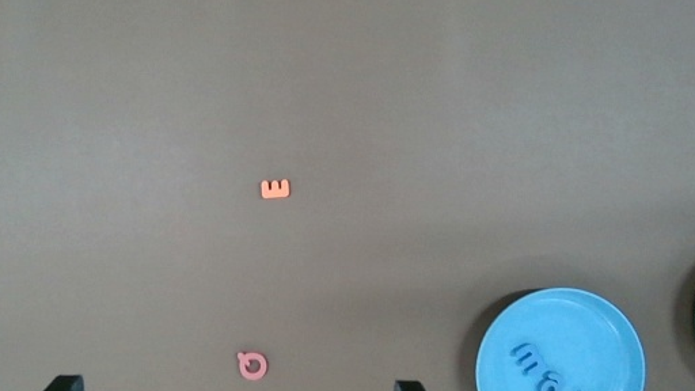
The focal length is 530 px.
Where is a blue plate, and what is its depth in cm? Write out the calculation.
Position in the image: (559, 360)
Edges: (477, 371), (644, 371)
Size in the image = 644 - 477 = 167 px
Real size ≈ 19.2 cm
Distance from the camera = focal length × real size / size in the image = 530 × 19.2 / 167 = 60.9 cm
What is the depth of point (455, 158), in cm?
62.6
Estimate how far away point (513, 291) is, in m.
0.63
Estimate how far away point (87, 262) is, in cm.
62.8
